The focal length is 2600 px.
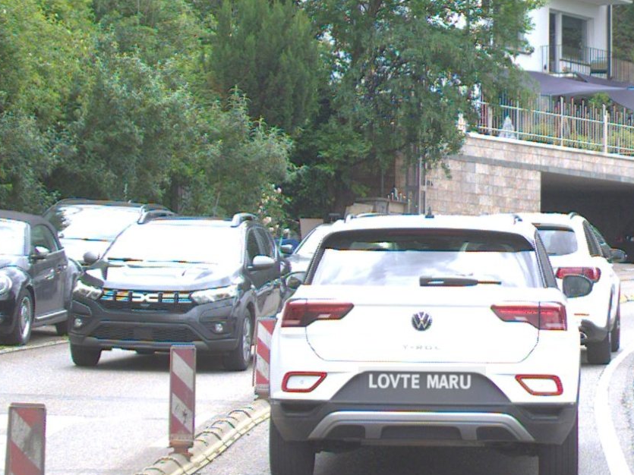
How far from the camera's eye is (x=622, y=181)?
71.2 meters

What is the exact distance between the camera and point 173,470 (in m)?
15.3

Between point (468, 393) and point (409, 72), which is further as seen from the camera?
point (409, 72)

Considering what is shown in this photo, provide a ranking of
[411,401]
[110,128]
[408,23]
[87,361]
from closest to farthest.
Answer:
1. [411,401]
2. [87,361]
3. [110,128]
4. [408,23]

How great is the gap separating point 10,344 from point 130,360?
197cm

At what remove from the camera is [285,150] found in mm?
47807

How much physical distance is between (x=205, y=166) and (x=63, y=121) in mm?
7180

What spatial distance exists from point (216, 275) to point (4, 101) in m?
10.4

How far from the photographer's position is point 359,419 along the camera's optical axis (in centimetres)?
1376

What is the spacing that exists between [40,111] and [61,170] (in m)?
2.53

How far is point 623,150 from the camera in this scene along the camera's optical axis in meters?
78.4

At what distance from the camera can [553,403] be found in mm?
13753

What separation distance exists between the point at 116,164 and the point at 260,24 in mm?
10229

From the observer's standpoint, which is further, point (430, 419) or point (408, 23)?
point (408, 23)

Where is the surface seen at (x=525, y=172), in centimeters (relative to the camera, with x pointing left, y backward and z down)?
(-517, -6421, -160)

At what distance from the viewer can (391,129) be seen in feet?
188

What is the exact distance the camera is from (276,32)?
50304 mm

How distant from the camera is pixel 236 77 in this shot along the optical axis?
1970 inches

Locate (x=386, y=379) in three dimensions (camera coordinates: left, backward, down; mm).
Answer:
(-371, -13765, 747)

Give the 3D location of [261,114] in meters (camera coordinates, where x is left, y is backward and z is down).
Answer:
(1.02, -47.99, -2.25)

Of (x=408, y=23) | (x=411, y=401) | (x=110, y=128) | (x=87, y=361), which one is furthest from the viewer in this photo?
(x=408, y=23)

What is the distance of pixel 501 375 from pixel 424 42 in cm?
4320
